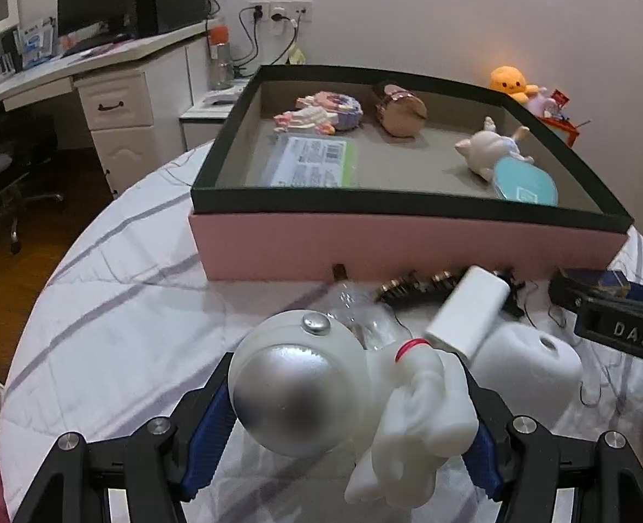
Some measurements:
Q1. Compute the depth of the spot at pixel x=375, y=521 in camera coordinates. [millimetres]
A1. It's about 101 millimetres away.

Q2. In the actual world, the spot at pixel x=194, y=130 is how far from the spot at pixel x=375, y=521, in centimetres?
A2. approx 118.7 centimetres

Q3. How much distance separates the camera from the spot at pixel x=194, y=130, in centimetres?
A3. Approximately 104.5 centimetres.

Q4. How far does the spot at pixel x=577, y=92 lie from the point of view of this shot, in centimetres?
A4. Depth: 96.3 centimetres.

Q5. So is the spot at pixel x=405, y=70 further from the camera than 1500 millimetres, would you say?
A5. nope

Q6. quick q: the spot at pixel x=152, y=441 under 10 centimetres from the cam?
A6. yep

